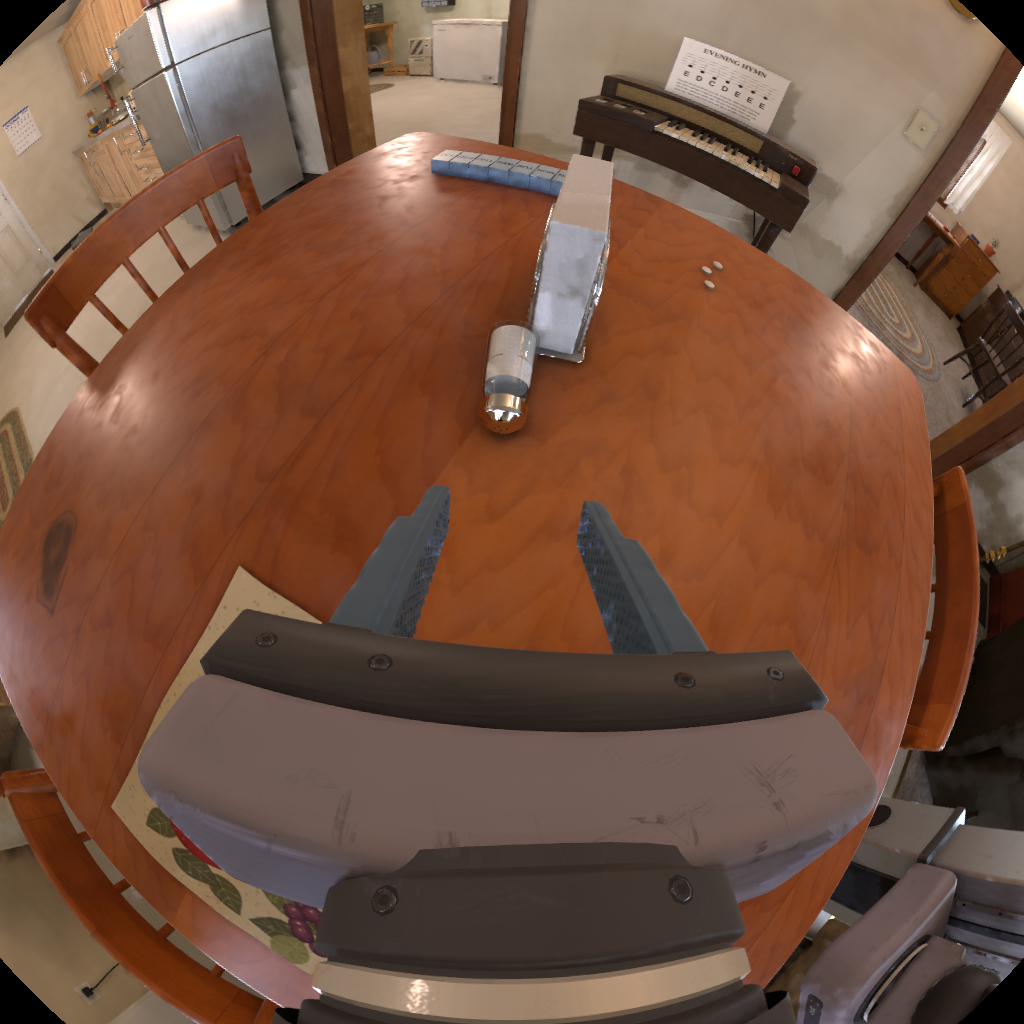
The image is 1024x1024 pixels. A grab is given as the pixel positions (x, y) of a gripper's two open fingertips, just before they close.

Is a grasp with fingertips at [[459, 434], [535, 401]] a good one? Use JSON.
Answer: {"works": true}

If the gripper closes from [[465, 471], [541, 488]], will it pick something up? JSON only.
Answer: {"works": false, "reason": "misses"}

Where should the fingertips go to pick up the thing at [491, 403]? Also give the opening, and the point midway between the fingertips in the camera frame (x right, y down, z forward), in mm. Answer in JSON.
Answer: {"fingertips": [[461, 424], [542, 427]], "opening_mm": 59, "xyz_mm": [-7, -63, 293]}

